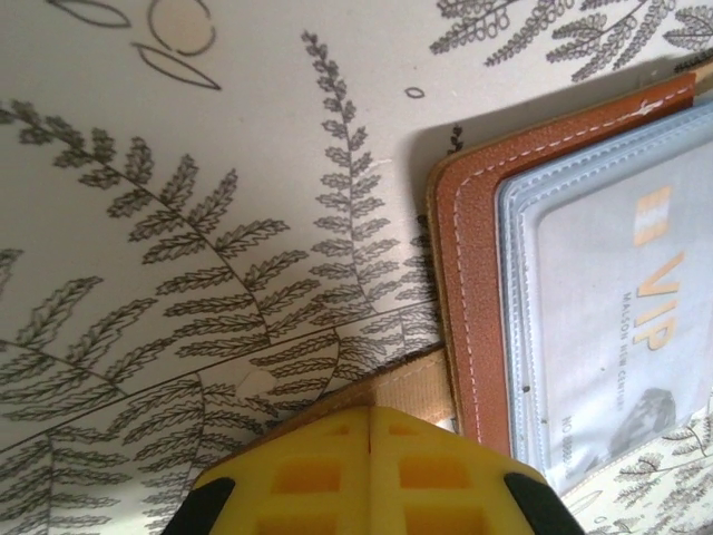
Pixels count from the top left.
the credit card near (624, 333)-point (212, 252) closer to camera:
Point (212, 252)
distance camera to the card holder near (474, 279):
8 centimeters
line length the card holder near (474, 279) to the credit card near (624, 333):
5 centimeters
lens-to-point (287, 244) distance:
7 centimeters
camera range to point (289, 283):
7 centimeters
